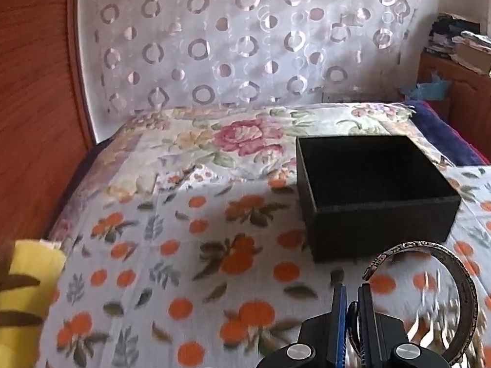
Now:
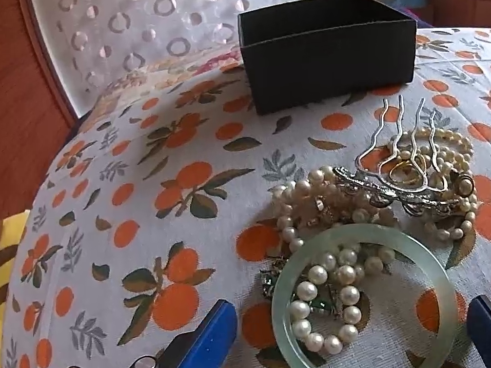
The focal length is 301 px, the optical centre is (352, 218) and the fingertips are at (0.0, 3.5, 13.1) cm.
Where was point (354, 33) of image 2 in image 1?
[409, 211]
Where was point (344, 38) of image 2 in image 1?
[401, 215]
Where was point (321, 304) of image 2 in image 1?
out of view
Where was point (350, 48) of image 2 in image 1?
[404, 223]
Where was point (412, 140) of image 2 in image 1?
[443, 314]
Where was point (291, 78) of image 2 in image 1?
[350, 240]
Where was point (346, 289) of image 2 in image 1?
out of view
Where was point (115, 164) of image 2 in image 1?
[166, 266]
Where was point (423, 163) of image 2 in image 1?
[450, 338]
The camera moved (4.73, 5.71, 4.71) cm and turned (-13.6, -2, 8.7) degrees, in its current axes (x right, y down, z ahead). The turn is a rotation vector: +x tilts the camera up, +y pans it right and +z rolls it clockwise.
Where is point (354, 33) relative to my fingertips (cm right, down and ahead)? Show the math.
Match in image 1: (409, 211)
Lens distortion: too large to triangulate
Depth ~ 17.7 cm
Right of the camera ~ 0.1 cm
Down from the camera ~ -12.6 cm
Offset = (right, down, depth) - fingertips = (0.1, -12.6, 17.7) - (0.0, 3.5, 13.1) = (0.1, -16.1, 4.6) cm
If I closed now, would that point be between the fingertips? no
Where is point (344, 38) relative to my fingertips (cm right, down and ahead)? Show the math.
Match in image 1: (401, 215)
Lens distortion: too large to triangulate
Depth ~ 17.8 cm
Right of the camera ~ -0.5 cm
Down from the camera ~ -12.2 cm
Offset = (right, down, depth) - fingertips = (-0.5, -12.2, 17.8) - (0.0, 3.5, 13.1) = (-0.5, -15.7, 4.7) cm
If I closed now, would that point be between the fingertips? no
